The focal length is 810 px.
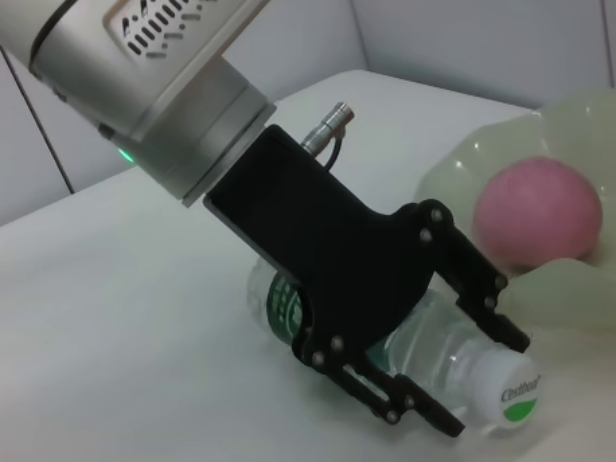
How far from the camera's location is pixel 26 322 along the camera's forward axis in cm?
60.3

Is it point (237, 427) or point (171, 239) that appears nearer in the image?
point (237, 427)

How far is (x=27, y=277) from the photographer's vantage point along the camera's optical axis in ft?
2.212

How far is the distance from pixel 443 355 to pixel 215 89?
151 millimetres

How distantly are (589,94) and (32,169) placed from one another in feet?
1.787

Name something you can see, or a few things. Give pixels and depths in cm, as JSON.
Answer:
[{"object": "pink peach", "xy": [538, 210], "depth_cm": 43.4}, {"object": "bottle", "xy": [435, 340], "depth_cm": 36.1}]

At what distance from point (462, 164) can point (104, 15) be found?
0.288 meters

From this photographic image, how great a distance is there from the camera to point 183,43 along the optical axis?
273mm

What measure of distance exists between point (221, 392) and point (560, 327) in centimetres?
18.6

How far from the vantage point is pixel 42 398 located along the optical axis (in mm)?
507

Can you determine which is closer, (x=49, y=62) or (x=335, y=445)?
(x=49, y=62)

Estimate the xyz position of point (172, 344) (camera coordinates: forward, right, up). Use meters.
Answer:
(0.517, -0.087, -0.073)

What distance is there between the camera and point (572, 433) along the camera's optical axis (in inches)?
14.09

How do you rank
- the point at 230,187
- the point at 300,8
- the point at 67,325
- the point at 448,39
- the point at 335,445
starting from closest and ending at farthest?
the point at 230,187 → the point at 335,445 → the point at 67,325 → the point at 448,39 → the point at 300,8

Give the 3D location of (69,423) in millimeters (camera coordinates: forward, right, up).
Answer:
(474, -140, -113)

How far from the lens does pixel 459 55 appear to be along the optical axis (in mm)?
745

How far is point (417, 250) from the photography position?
338 millimetres

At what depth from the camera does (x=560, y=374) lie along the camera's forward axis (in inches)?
15.44
